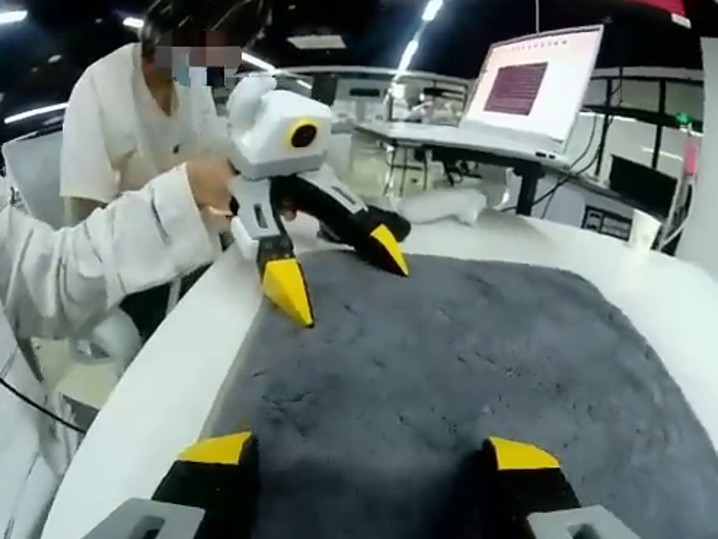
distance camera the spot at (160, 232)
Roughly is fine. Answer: 26 cm.
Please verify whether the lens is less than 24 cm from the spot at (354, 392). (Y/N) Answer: Y.
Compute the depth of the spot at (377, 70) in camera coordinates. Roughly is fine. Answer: 541 cm.
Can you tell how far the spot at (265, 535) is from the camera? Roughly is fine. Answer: 8 cm.
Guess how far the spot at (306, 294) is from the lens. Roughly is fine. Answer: 20 cm.
